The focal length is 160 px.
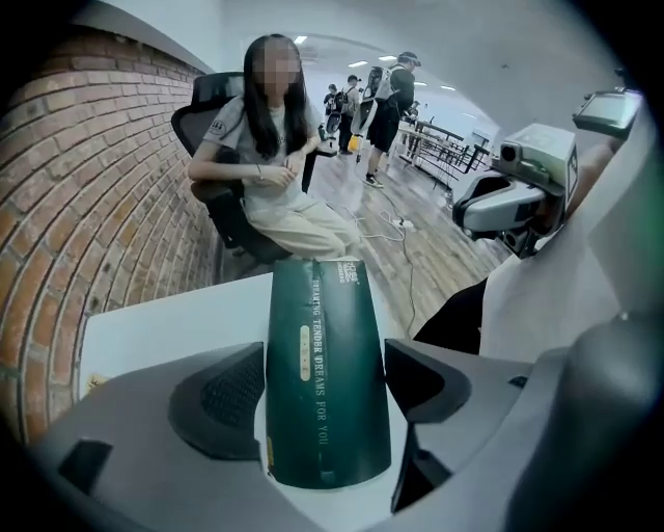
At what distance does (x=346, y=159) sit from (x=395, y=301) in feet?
9.320

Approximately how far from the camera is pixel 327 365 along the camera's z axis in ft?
0.257

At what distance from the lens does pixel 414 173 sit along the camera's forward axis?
270.3 cm

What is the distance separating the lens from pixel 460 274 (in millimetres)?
1246

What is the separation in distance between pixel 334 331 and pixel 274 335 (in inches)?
1.42

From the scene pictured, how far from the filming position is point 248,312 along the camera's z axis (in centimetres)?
18.1

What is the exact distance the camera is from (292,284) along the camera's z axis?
0.332ft

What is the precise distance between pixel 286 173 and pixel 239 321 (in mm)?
557

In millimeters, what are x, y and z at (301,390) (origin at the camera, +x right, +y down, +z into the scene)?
(-16, 66, 71)

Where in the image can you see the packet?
(327,416)

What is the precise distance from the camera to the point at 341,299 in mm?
98

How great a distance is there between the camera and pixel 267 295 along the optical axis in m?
0.197

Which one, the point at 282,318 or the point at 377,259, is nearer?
the point at 282,318

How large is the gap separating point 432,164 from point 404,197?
6.734 ft

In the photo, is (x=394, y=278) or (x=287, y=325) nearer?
(x=287, y=325)

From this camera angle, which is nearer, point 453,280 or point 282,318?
point 282,318

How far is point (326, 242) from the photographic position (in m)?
0.676

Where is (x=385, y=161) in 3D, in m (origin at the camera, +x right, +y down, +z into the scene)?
(1.159, -2.246, 2.854)
